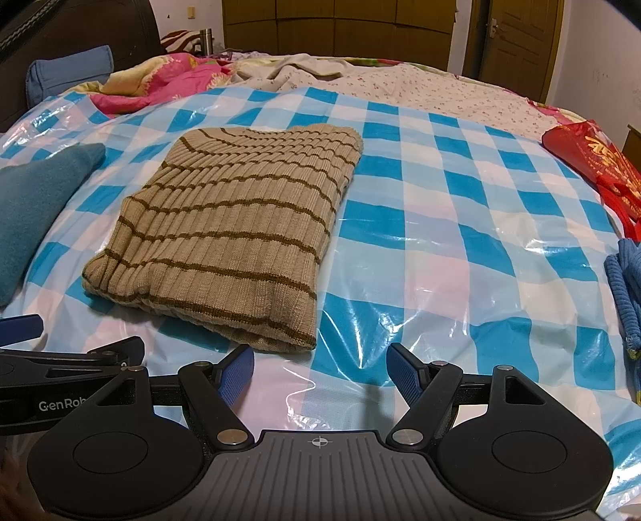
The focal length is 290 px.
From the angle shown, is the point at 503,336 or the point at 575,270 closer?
the point at 503,336

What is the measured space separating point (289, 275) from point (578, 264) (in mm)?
294

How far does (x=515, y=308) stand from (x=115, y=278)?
30.4 cm

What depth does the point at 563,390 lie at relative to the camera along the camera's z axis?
0.514 ft

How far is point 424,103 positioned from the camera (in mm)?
578

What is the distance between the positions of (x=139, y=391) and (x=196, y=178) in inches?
7.78

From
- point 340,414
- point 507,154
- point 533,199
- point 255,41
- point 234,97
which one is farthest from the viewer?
point 255,41

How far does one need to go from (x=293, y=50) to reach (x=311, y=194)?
213.1cm

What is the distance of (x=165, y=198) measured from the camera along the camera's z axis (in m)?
0.212

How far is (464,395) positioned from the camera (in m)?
0.083

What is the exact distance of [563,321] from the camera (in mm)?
190

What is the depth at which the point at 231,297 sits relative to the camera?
17.0 cm

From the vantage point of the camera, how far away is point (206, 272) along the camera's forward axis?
0.173 metres

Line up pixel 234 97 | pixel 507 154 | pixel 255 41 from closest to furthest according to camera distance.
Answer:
1. pixel 507 154
2. pixel 234 97
3. pixel 255 41

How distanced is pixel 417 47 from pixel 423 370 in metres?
2.221

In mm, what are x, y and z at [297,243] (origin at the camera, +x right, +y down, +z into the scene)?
(-14, -21, 180)

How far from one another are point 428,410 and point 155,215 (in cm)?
22.4

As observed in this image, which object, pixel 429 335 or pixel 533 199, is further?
pixel 533 199

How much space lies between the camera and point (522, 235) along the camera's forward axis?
0.882 feet

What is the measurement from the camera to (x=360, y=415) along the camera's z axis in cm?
15.8

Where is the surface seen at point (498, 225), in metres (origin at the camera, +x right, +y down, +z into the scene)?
(0.190, -0.057, 0.279)

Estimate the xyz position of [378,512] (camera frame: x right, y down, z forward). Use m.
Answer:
(0.010, 0.039, 0.038)
